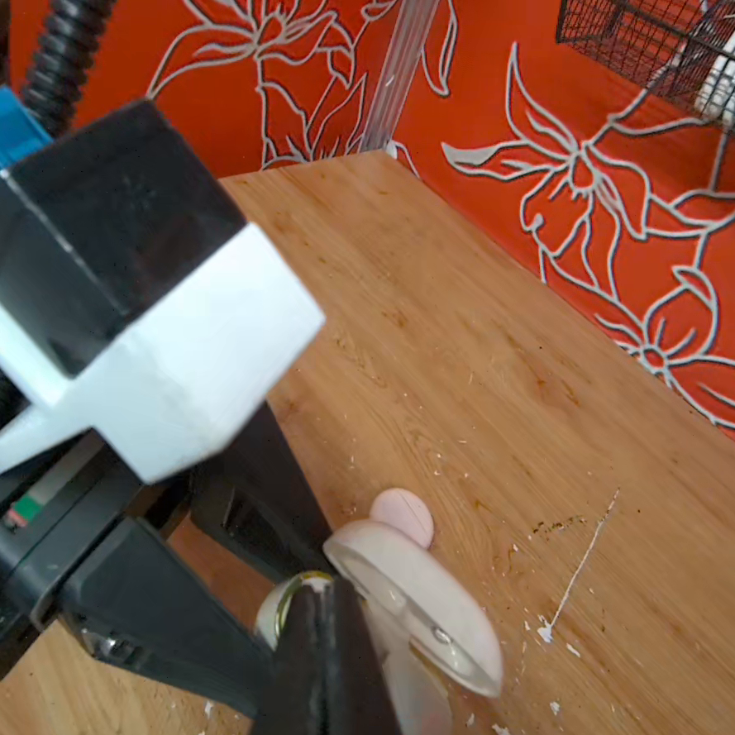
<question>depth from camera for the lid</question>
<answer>14.0 centimeters.</answer>
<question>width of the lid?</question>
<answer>Somewhere near 1.7 centimeters.</answer>
